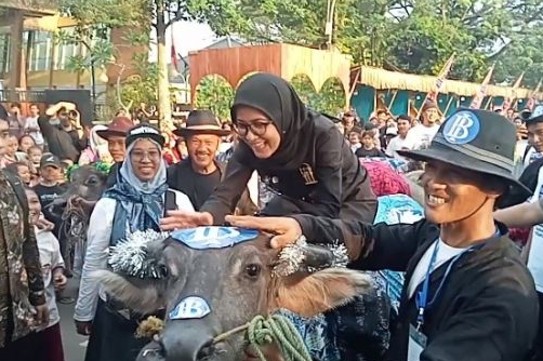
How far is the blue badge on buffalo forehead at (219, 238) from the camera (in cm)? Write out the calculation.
Edges: (169, 234), (259, 234)
Actual size ≈ 29.6 cm
Apparent size = 259 - 169 = 90 px
Focal length ≈ 690 px
Distance from the camera = focal length · actual size / apparent size = 690 · 29.6 / 90 = 226.9 cm
